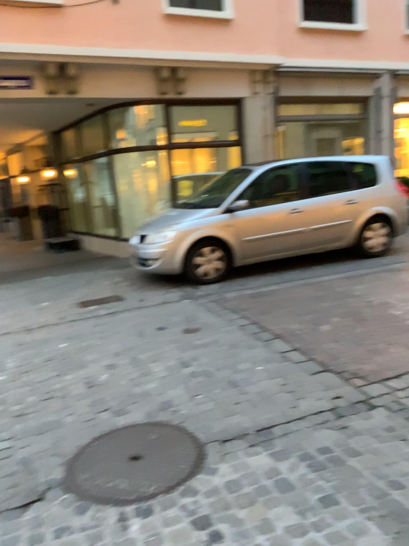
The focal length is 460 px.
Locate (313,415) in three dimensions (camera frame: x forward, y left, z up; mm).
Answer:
(2652, -638, -865)

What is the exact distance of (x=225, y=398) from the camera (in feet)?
9.56

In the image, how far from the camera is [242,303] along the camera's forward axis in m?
4.91

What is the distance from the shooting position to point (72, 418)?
9.25 ft

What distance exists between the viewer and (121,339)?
4.12 metres

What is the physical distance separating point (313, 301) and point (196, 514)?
3.14 metres

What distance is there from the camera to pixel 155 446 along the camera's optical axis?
248 centimetres

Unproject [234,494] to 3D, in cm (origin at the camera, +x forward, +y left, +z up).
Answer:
(202, -14, -101)

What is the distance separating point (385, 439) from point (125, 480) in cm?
133

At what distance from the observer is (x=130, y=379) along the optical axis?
3277mm

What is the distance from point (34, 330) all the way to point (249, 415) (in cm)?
272

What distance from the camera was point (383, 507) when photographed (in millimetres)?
1865

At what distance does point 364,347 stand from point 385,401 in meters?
0.81

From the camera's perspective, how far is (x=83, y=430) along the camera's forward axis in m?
2.68

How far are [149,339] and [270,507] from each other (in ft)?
7.57

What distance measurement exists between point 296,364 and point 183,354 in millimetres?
900

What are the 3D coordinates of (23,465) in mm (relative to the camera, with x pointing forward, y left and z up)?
(2387, 943, -1036)

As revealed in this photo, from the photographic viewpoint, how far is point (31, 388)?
3250 mm
